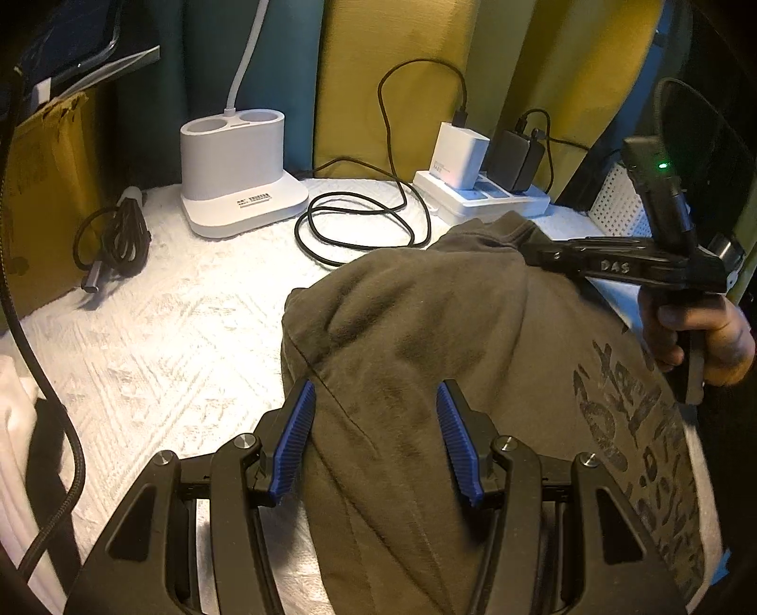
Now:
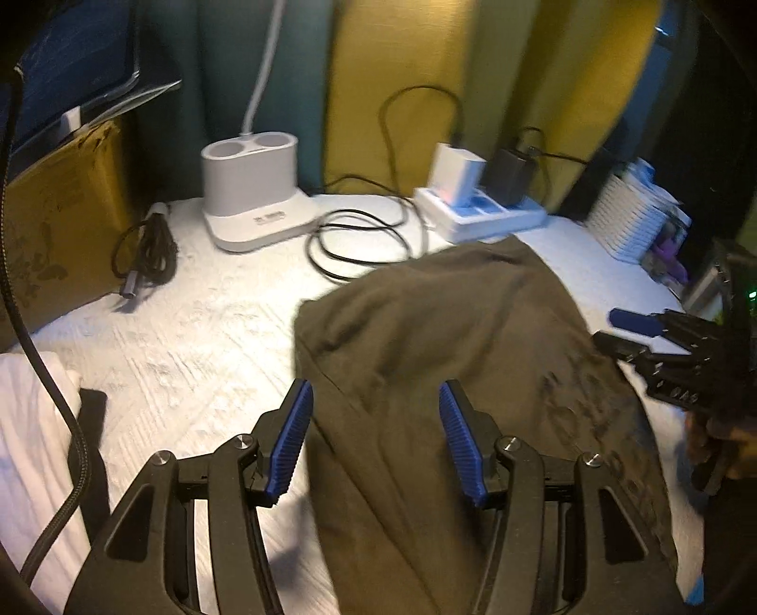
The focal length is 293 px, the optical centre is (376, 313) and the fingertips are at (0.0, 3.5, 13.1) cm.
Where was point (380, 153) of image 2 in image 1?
[376, 134]
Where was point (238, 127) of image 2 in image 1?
[222, 103]
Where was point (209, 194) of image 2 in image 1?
[187, 175]
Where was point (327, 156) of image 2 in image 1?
[318, 136]
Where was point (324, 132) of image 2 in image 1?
[316, 110]
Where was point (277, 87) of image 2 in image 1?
[265, 60]
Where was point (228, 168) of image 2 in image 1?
[210, 145]
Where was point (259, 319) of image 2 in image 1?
[237, 313]
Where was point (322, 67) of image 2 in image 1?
[316, 38]
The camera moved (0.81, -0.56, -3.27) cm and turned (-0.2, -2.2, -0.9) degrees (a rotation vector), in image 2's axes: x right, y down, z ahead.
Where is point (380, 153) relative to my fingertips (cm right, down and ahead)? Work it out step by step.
In image 1: (376, 134)
Lens distortion: too large to triangulate
Estimated depth ≈ 26.8 cm
Right of the camera ≈ 0.3 cm
Down from the camera ≈ -16.3 cm
From the fingertips = (right, down, depth) - fingertips = (0.3, -16.3, 26.8) - (0.0, 3.5, 13.1) = (0.3, -19.8, 13.7) cm
Between the fingers? no
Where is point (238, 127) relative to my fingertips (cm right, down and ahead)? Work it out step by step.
In image 1: (222, 103)
Lens distortion: too large to triangulate
Estimated depth ≈ 20.8 cm
Right of the camera ≈ -12.8 cm
Down from the camera ≈ -17.2 cm
From the fingertips = (right, down, depth) - fingertips = (-12.8, -17.2, 20.8) - (0.0, 3.5, 13.1) = (-12.8, -20.7, 7.7) cm
Between the fingers? no
